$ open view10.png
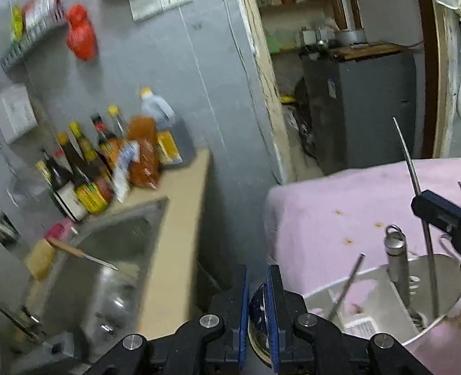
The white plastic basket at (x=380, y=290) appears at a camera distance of one hundred seventy-seven millimetres.
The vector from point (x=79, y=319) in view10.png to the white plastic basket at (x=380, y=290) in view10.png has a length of six hundred seventy-five millimetres.
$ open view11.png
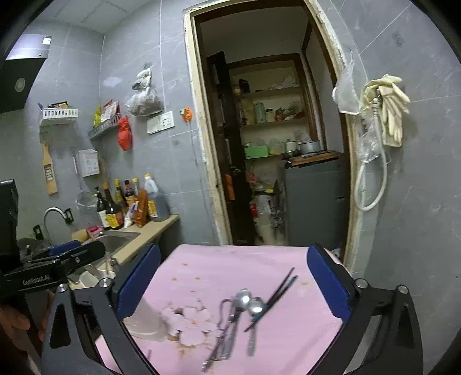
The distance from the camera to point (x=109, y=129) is eight hundred fifteen millimetres.
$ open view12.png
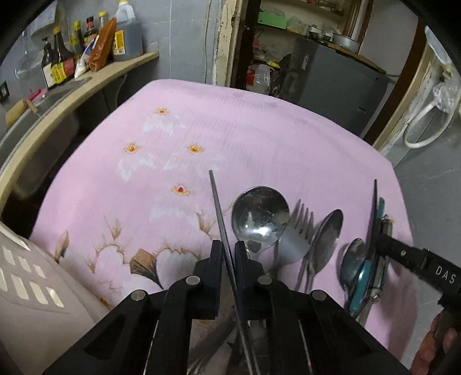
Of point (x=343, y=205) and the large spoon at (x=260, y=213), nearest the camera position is the large spoon at (x=260, y=213).
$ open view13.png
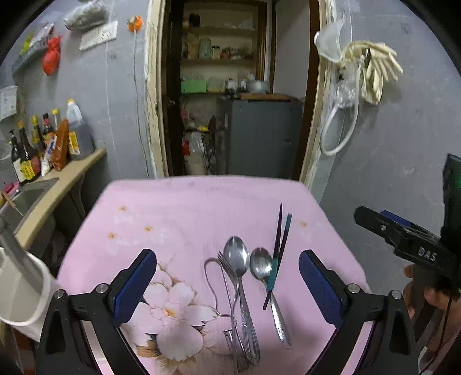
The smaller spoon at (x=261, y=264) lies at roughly two hundred twelve millimetres from the camera.
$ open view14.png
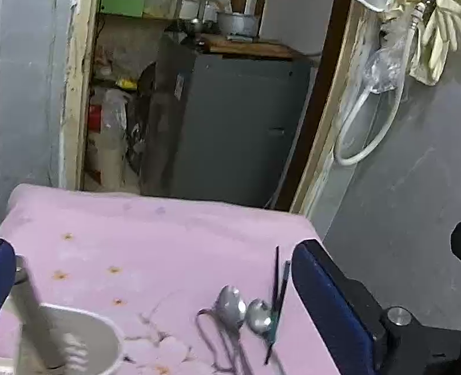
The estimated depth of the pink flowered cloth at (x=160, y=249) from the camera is four hundred forty-five millimetres.
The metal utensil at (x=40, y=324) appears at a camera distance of one hundred eighty-seven millimetres.
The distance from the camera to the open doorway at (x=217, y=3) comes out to one thousand seven hundred twenty-three millimetres.
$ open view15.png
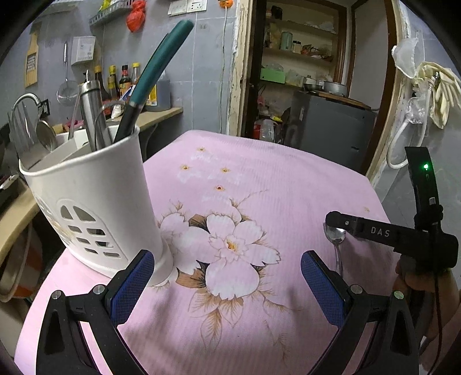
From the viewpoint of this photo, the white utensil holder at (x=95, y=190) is seventy-three millimetres away.
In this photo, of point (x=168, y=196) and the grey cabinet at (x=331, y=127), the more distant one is the grey cabinet at (x=331, y=127).
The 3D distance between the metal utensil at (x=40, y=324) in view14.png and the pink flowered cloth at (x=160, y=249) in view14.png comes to two hundred fifty-nine millimetres.
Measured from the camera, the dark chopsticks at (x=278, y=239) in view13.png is two hundred sixty millimetres away.
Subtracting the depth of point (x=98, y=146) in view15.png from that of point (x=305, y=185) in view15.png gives one hundred seventy-two millimetres.
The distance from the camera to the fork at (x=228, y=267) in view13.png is two hundred seventeen millimetres.
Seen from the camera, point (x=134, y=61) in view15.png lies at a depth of five hundred forty-seven millimetres.
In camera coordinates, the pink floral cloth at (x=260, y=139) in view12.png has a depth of one hundred seventy-nine millimetres.
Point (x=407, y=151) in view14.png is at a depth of eight hundred forty-three millimetres.
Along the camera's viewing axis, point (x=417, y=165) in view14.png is eight hundred eight millimetres out.
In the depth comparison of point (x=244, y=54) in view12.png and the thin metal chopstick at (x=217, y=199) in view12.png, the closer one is the thin metal chopstick at (x=217, y=199) in view12.png.
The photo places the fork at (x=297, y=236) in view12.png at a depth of one hundred twenty millimetres.
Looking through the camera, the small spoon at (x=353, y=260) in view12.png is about one hundred eleven millimetres away.
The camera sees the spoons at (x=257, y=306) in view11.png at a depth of two hundred ninety-three millimetres.
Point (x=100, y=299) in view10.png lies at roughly five hundred seventy-two millimetres from the camera.
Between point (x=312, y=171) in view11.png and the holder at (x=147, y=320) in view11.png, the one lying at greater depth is point (x=312, y=171) in view11.png.
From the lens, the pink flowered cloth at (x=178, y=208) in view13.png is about three hundred two millimetres away.
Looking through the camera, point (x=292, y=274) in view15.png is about one hundred fifty-eight millimetres away.
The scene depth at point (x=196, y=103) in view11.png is seven hundred forty-eight millimetres.
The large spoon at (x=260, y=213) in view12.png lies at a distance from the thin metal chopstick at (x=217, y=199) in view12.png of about forty millimetres.
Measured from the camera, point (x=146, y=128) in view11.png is eight hundred thirty millimetres away.
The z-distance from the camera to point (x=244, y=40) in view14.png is one thousand two hundred fifty-one millimetres.
